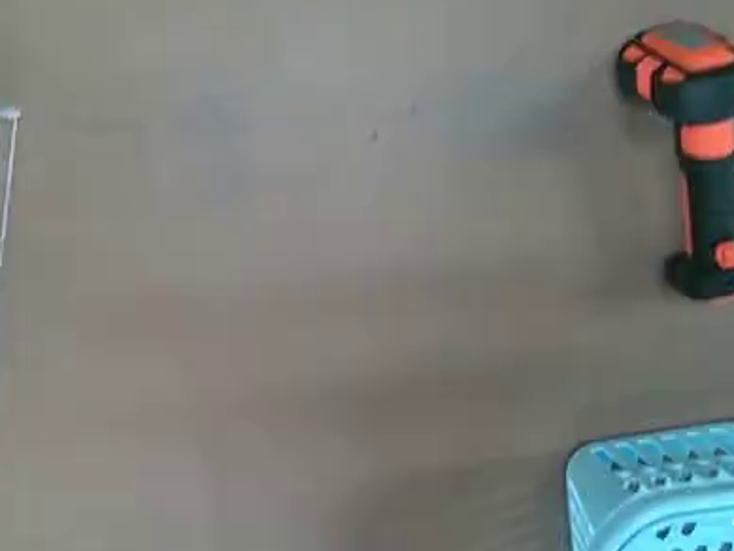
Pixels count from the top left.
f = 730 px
Can you estimate how far the spot at pixel x=323, y=270 is from the spot at pixel x=461, y=27? Give it in cm. ~20.8 centimeters.
camera to the spot at pixel x=380, y=425 distance pls
Give it in cm. ~60.9 centimeters.
How far back from the lens is the spot at pixel x=461, y=27? Give it in cm. ~56.3 centimeters.
Please determine how far apart the spot at pixel x=106, y=280 and the spot at pixel x=380, y=425 are. Give it in cm. ~25.6 centimeters.
Give the depth of the spot at pixel x=123, y=74 relative to the camera. Give it in cm. ~56.1 centimeters.
i need the depth for the spot at pixel x=40, y=310
Give it in cm. ~58.7 centimeters.
